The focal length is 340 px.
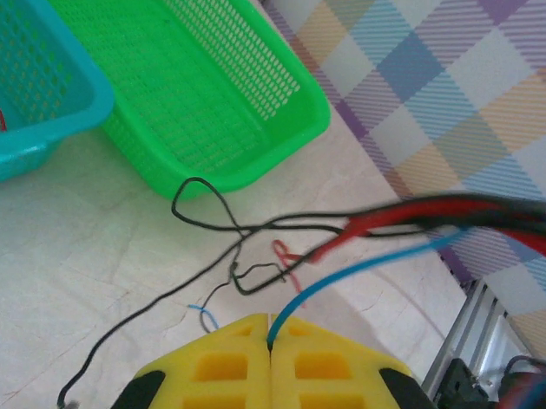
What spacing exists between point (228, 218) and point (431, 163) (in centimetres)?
43.6

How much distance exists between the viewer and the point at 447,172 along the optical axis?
0.62 m

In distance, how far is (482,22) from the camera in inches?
20.48

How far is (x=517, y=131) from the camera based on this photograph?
1.757 ft

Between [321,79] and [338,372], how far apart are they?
723 mm

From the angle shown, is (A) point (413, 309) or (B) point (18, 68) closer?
(B) point (18, 68)

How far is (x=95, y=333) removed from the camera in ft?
0.87

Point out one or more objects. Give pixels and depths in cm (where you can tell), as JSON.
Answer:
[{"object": "green basket", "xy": [290, 107], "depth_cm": 45.1}, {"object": "blue cable", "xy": [359, 269]}]

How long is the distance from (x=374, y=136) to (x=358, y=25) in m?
0.21

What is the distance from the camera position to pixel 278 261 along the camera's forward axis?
0.40m

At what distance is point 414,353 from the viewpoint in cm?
45.1

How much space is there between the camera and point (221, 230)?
1.225 ft

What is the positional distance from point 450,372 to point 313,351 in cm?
49.5

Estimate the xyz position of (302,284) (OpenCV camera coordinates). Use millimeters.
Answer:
(35, 95, 402)

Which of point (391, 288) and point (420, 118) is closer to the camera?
point (391, 288)

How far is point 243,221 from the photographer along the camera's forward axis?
1.303 ft

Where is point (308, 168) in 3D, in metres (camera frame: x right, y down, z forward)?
(0.053, -0.054, 0.511)
